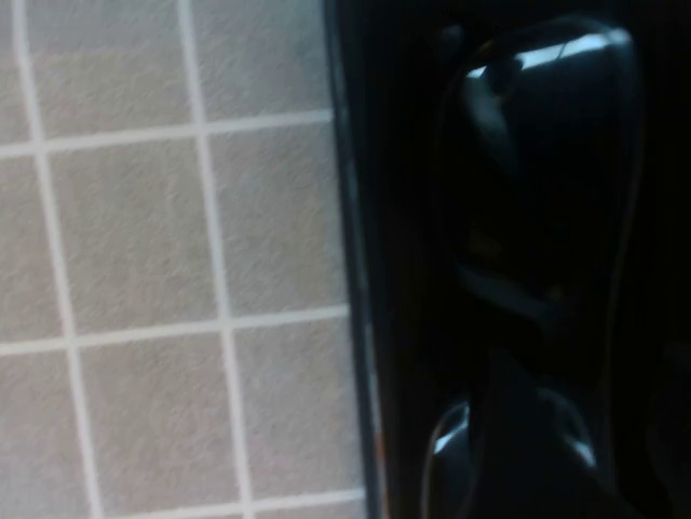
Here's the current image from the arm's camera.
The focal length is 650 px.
1. Please tell me the depth of point (317, 455) as seen from the camera.
17.0 centimeters.
2. Can you measure point (42, 340) to point (317, 455)?
7.6 centimeters.
3. How far back from the lens is point (181, 488)?
16.9 centimeters.
4. Is distance camera to point (42, 340) smaller than 10 centimeters? (Y/N)
N.
5. what's the real distance point (156, 43) to point (100, 22)
1.4 centimeters.
6. What's the camera's distance to point (296, 457)?
16.9 centimeters.
7. What depth does the camera see point (334, 82) at?
15.8 centimeters.
8. What distance is point (156, 43) from the camera at?
15.6 centimeters.
